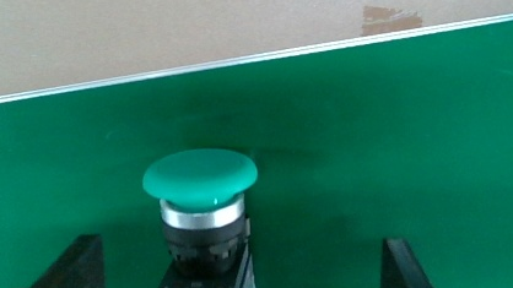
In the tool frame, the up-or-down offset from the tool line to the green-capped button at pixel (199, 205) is 18 mm up.
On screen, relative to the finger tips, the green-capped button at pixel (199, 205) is higher.
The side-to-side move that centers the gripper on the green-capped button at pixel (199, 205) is 15 mm to the left.
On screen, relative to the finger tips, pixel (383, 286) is lower.
